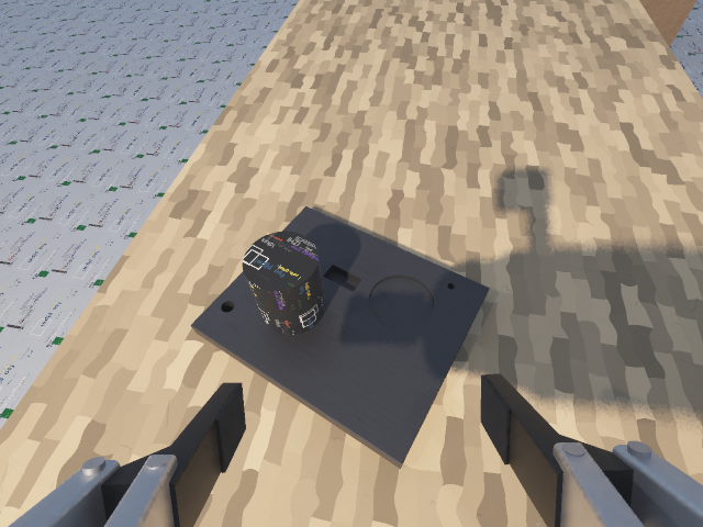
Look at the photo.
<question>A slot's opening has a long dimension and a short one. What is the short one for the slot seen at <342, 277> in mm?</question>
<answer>12</answer>
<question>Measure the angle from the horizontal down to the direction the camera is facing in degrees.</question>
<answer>53</answer>
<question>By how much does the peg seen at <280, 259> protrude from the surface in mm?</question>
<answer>52</answer>
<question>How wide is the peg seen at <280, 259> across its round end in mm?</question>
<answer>44</answer>
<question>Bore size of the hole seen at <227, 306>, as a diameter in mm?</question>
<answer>9</answer>
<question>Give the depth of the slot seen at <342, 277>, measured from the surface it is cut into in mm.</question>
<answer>8</answer>
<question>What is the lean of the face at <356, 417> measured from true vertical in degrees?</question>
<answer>90</answer>
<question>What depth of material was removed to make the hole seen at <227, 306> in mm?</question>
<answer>10</answer>
